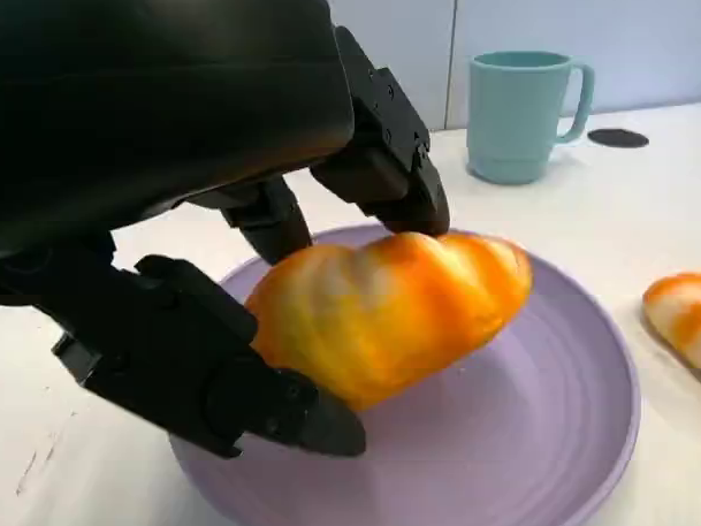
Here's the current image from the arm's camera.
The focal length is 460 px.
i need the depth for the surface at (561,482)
15.3 cm
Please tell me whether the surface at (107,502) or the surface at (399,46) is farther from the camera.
the surface at (399,46)
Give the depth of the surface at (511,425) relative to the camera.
17.9 cm
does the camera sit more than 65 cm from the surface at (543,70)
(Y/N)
N
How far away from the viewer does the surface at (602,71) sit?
48.1 cm
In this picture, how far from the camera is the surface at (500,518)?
14.8 cm
